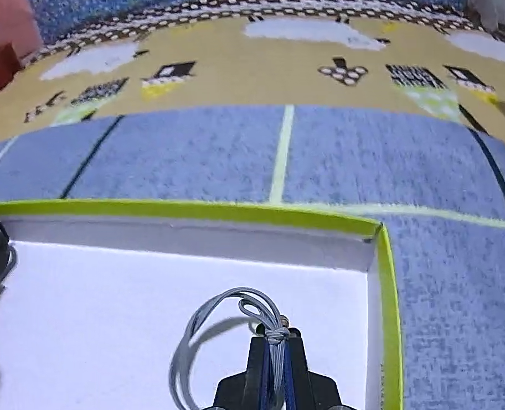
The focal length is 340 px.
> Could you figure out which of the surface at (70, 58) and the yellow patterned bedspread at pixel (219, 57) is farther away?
the surface at (70, 58)
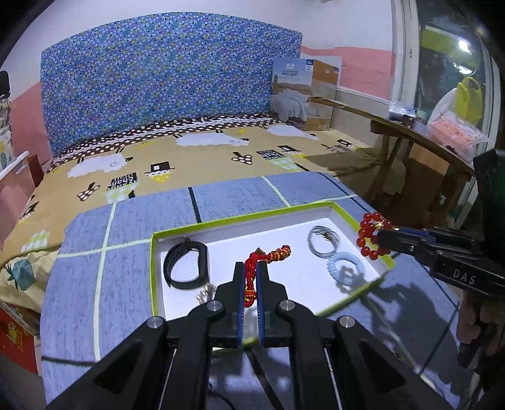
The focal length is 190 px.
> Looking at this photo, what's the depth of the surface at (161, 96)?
approximately 97.6 cm
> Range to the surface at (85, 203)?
approximately 40.1 cm
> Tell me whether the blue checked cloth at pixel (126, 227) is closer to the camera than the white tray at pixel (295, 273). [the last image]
no
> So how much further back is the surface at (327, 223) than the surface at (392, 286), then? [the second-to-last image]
approximately 3.0 cm
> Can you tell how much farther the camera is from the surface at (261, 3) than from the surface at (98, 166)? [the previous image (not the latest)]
approximately 75.0 cm
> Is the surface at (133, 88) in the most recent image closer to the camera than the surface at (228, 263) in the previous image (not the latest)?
no
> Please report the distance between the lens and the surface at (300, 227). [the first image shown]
approximately 14.6 cm
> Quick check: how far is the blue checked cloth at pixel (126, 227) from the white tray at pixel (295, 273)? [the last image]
approximately 26.0 cm
